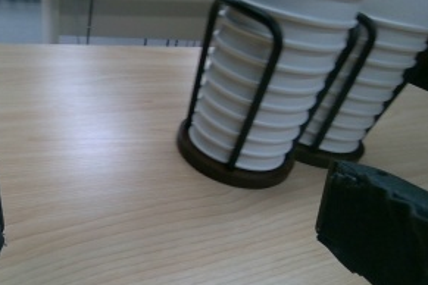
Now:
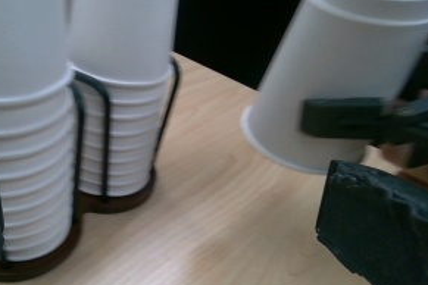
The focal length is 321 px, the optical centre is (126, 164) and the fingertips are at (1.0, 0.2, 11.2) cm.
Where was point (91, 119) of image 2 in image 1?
[347, 63]
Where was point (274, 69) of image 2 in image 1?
out of view
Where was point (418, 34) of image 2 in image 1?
out of view
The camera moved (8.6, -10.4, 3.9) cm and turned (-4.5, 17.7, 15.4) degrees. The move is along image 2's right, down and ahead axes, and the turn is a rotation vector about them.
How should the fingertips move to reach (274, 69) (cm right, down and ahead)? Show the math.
Match in image 1: out of view, so can't triangulate
Depth ≈ 21.3 cm
Right of the camera = (x - centre x) · depth / focal length = (274 - 126) · 21.3 / 321 = 9.8 cm
Down from the camera = (y - centre y) · depth / focal length = (69 - 164) · 21.3 / 321 = -6.3 cm
From the fingertips = (right, down, depth) - fingertips = (9.8, -6.3, 21.3) - (1.0, 0.2, 11.2) = (8.8, -6.5, 10.1) cm
If I closed now, would that point be between the fingertips? no
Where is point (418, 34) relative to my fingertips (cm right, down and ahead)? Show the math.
Match in image 1: out of view, so can't triangulate
Depth ≈ 16.2 cm
Right of the camera ≈ 14.9 cm
Down from the camera ≈ -6.7 cm
From the fingertips = (right, down, depth) - fingertips = (14.9, -6.7, 16.2) - (1.0, 0.2, 11.2) = (13.9, -6.9, 5.0) cm
If I closed now, would that point be between the fingertips? no
